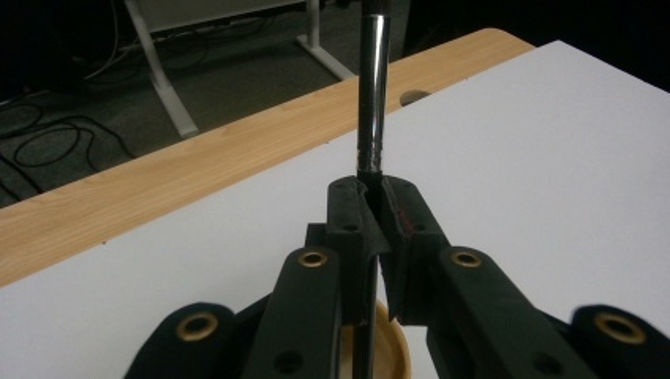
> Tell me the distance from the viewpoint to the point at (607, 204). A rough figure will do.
29 centimetres
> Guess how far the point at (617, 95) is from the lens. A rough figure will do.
40 centimetres
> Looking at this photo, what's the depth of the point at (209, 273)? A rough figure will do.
24 centimetres
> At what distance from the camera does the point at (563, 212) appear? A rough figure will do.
29 centimetres
